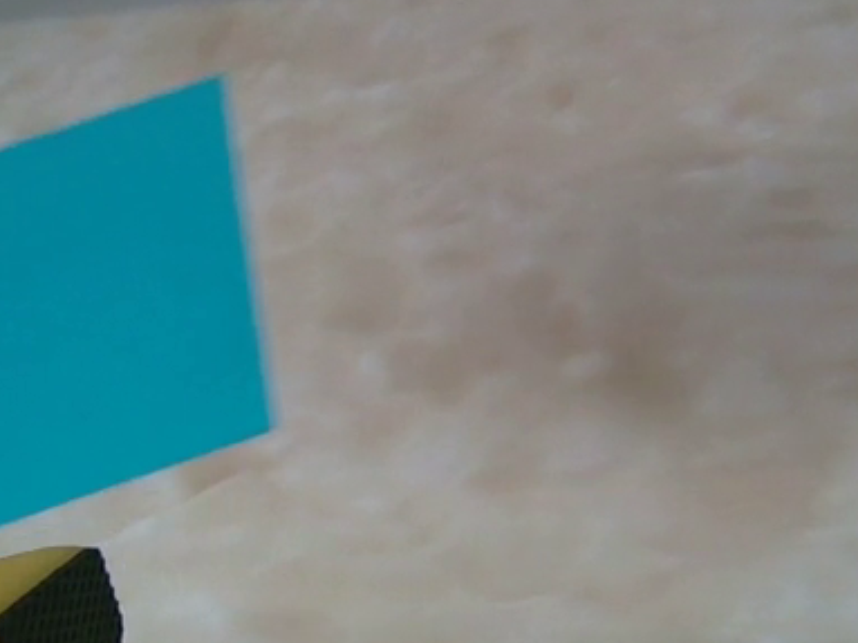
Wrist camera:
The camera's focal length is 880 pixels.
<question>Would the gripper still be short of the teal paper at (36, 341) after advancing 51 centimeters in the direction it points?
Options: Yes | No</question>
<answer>No</answer>
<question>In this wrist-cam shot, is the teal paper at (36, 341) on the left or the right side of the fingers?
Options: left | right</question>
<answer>left</answer>
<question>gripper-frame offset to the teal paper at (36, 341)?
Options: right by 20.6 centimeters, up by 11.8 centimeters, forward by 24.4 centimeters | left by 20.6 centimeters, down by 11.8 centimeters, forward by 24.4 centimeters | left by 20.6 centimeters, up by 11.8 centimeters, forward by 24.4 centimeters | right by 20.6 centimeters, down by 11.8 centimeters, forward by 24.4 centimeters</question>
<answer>left by 20.6 centimeters, down by 11.8 centimeters, forward by 24.4 centimeters</answer>
